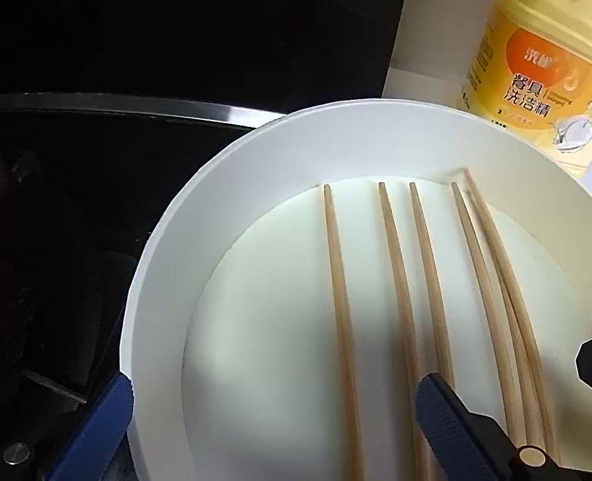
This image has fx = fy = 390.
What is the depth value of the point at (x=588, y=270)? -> About 20.8 centimetres.
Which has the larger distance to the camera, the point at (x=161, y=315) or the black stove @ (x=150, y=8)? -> The black stove @ (x=150, y=8).
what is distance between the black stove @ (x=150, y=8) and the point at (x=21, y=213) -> About 19.4 centimetres.
